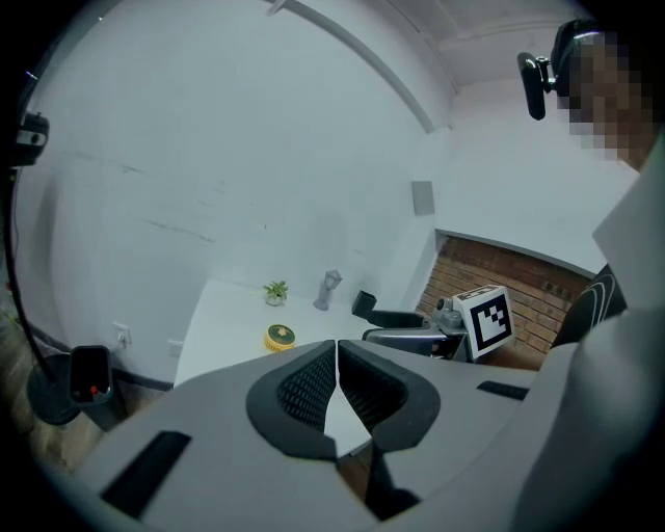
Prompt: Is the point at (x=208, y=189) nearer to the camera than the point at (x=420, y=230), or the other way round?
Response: the point at (x=208, y=189)

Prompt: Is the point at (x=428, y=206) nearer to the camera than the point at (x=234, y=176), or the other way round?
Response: the point at (x=234, y=176)

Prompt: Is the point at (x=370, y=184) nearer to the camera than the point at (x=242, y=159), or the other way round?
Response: the point at (x=242, y=159)

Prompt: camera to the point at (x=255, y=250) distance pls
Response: 22.2 inches

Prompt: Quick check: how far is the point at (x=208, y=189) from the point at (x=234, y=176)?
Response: 3.9 inches

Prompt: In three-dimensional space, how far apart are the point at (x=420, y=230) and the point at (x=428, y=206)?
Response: 6.4 inches

